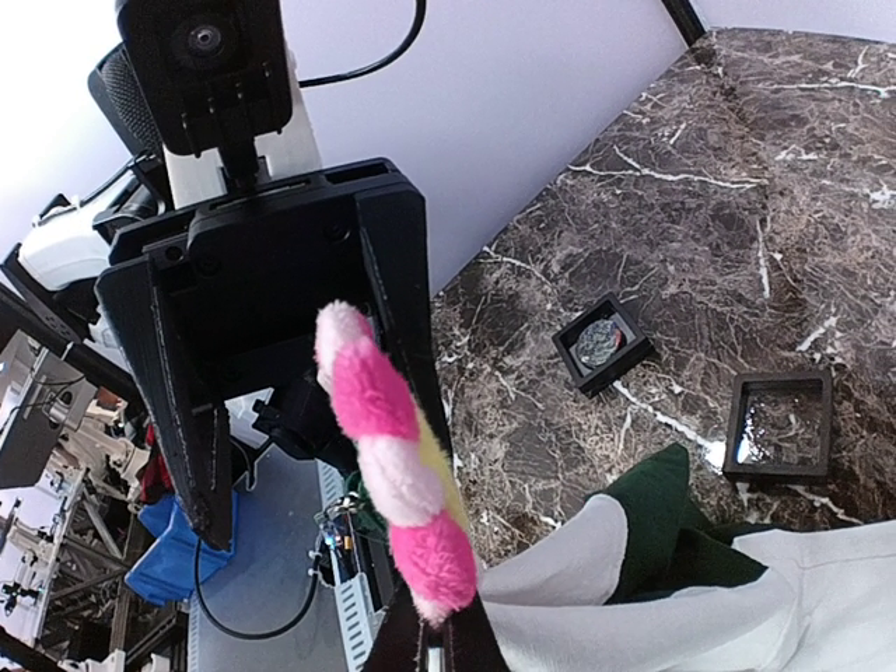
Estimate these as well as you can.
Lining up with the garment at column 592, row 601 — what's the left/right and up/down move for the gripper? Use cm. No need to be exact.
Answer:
right: 5 cm, then down: 5 cm
